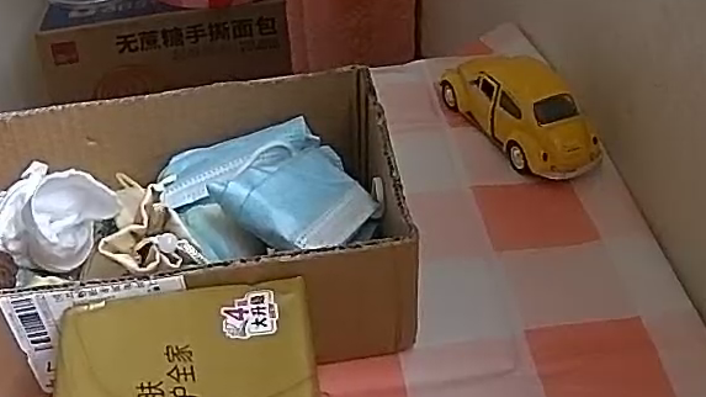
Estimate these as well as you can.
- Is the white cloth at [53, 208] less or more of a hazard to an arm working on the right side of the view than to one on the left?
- less
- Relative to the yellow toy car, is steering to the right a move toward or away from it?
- toward
